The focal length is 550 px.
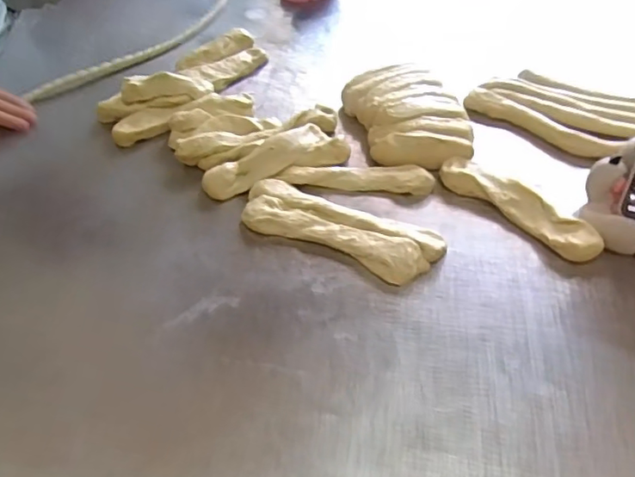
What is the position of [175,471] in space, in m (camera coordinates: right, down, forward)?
(-0.107, 0.175, 0.408)

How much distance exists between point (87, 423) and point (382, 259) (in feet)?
0.96

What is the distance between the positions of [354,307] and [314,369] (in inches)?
2.79

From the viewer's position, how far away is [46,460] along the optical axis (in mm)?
411

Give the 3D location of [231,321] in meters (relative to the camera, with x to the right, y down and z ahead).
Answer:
(-0.078, 0.075, 0.493)

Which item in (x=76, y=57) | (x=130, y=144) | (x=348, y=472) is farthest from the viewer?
(x=76, y=57)

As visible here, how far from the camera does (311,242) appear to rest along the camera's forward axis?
54.7 cm

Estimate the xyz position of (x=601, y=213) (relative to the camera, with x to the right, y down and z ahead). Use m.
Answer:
(0.272, -0.025, 0.548)

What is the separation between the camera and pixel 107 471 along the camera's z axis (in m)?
0.41

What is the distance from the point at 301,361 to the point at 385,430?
8.7cm

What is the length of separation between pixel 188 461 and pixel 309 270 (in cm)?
20.2

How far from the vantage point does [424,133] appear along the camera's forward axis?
608mm

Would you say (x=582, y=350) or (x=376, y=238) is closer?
(x=582, y=350)

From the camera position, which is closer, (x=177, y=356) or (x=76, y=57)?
(x=177, y=356)

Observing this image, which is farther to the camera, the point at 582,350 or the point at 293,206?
the point at 293,206

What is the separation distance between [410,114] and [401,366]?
29.9 cm

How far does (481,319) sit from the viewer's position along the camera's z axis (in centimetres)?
49.0

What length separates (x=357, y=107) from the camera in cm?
67.5

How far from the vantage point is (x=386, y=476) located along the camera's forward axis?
1.333 feet

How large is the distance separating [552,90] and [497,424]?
1.435 feet

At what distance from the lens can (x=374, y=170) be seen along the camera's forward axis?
1.973 ft

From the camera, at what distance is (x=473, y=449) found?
16.41 inches

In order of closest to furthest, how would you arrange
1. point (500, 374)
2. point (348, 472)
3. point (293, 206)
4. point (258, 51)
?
point (348, 472), point (500, 374), point (293, 206), point (258, 51)
